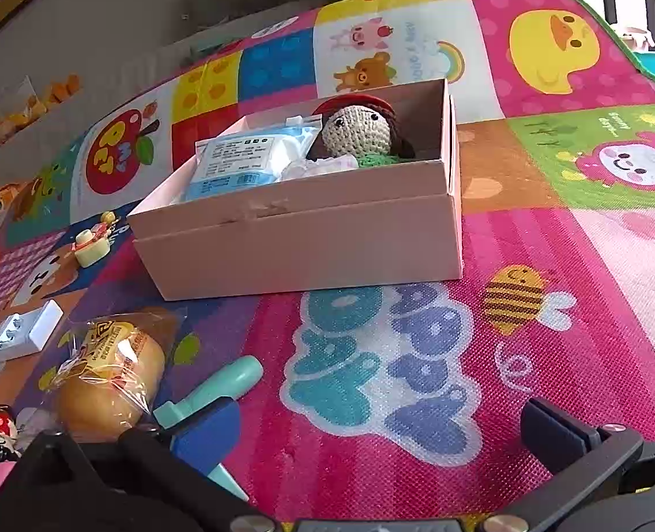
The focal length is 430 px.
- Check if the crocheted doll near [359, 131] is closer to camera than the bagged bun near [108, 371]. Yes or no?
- No.
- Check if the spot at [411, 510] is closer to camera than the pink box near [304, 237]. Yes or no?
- Yes.
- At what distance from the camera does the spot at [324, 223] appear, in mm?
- Roughly 215 millimetres.
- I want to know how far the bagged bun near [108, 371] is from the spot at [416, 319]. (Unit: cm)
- Roughly 15.1 centimetres.
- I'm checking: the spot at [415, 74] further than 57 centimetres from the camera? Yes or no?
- No.
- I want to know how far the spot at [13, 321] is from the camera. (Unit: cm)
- Roughly 32.0 centimetres.
